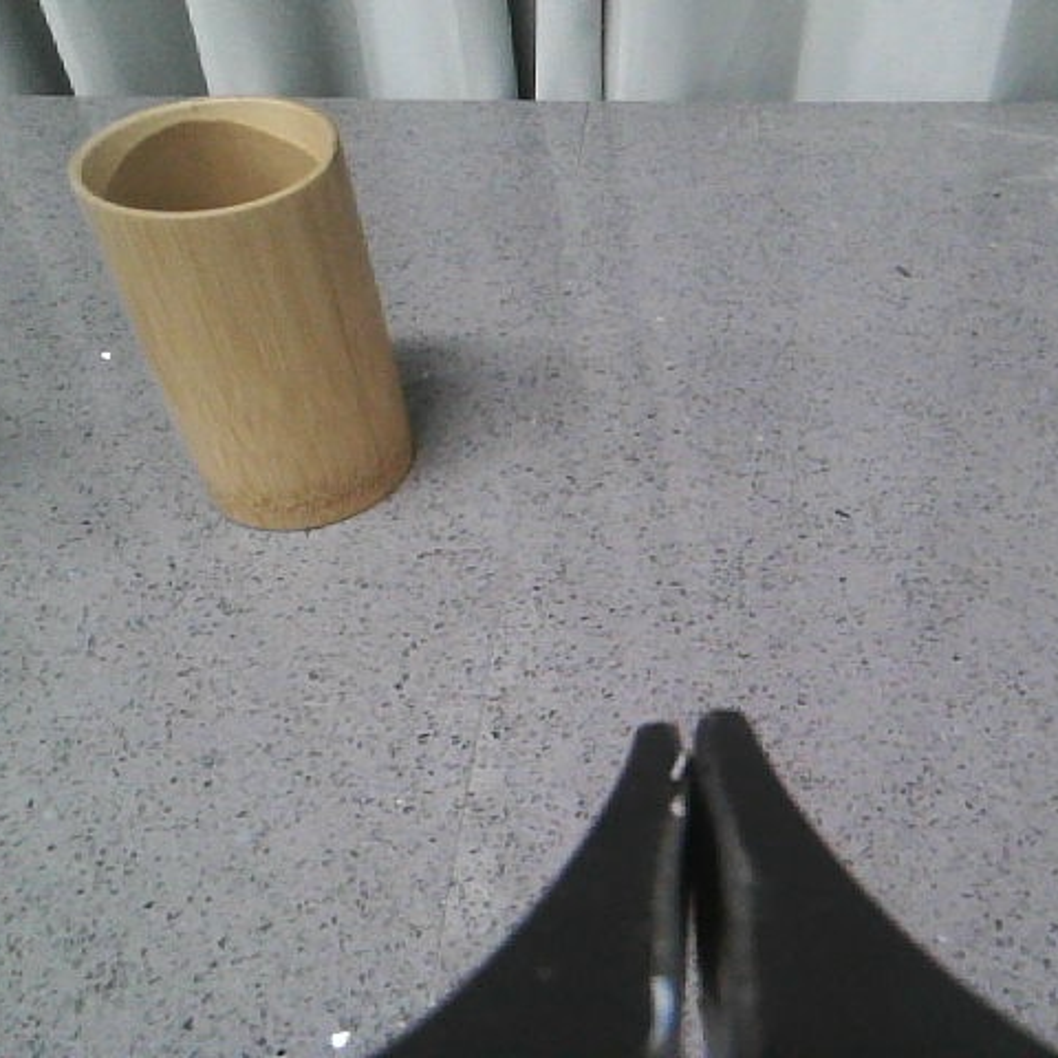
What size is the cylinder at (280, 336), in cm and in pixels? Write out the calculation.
Real size ≈ 14.8 cm
Edge pixels: (179, 102), (356, 510)
Apparent size = √((356 − 179)² + (510 − 102)²) = 445 px
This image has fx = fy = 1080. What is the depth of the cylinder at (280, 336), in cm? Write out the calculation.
Depth = focal length × real size / apparent size = 1080 × 14.8 / 445 = 35.9 cm
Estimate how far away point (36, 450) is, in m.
0.430
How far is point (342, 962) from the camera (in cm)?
28.6
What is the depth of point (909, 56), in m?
0.665
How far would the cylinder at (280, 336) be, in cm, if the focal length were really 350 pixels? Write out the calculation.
Depth = focal length × real size / apparent size = 350 × 14.8 / 445 = 11.6 cm
